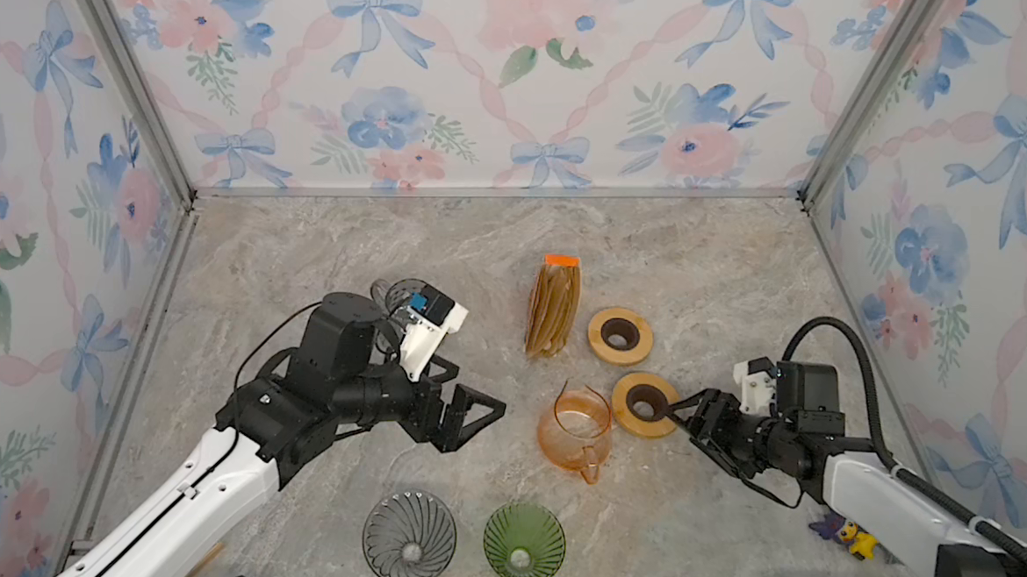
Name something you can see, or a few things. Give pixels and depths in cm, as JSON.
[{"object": "orange glass carafe", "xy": [570, 439], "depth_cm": 95.2}, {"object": "green glass dripper", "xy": [523, 544], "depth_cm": 82.7}, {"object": "grey glass dripper", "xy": [411, 538], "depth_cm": 82.3}]
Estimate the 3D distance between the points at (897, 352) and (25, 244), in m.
1.279
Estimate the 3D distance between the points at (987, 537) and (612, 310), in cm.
61.5
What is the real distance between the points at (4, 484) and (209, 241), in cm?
50.3
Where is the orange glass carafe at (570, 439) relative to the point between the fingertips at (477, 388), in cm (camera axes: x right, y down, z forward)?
13.9, 11.7, 21.5
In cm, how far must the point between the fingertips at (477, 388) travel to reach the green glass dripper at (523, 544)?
24.1
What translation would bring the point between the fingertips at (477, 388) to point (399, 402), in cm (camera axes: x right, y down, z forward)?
-8.0, -0.2, -8.7
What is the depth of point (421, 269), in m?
1.134
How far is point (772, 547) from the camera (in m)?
0.842
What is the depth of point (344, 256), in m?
1.152
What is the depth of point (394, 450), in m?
0.922
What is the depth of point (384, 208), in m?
1.230
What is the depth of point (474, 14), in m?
1.017
